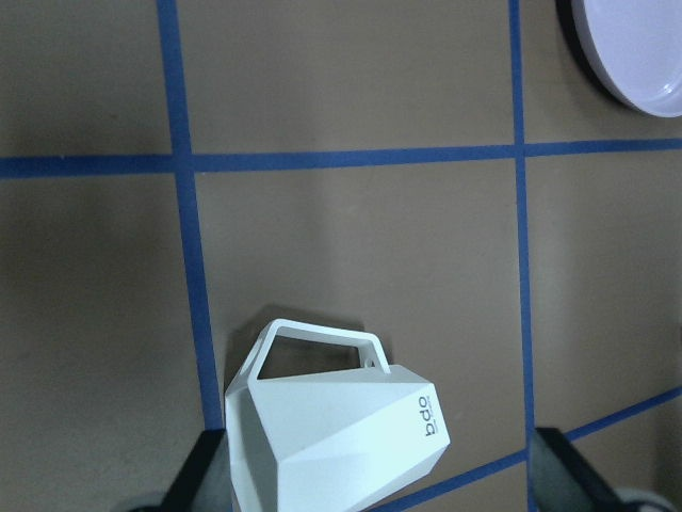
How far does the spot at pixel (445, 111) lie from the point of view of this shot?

about 13.1 inches

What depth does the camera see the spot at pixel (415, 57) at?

about 12.5 inches

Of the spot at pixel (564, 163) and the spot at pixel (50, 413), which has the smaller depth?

the spot at pixel (50, 413)

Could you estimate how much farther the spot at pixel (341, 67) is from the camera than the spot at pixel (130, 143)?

about 1.8 inches

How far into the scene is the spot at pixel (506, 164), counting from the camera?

about 14.1 inches

